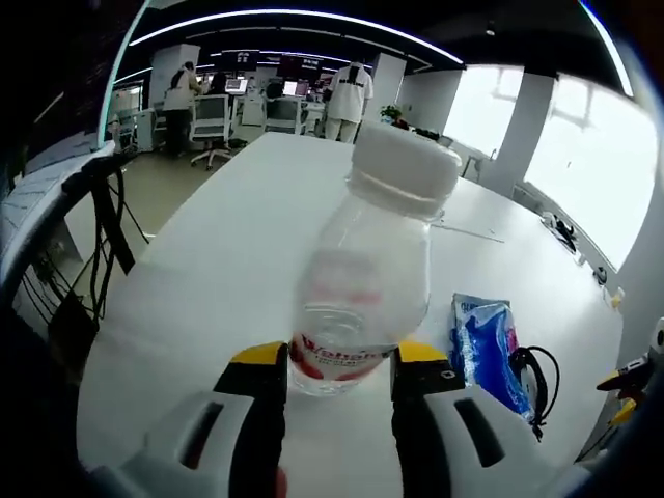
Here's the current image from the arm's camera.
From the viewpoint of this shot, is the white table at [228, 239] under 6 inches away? Nope.
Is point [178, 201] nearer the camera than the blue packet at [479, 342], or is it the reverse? The blue packet at [479, 342].
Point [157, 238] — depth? About 22.7 centimetres.
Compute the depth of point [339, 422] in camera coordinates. About 12.9 centimetres.
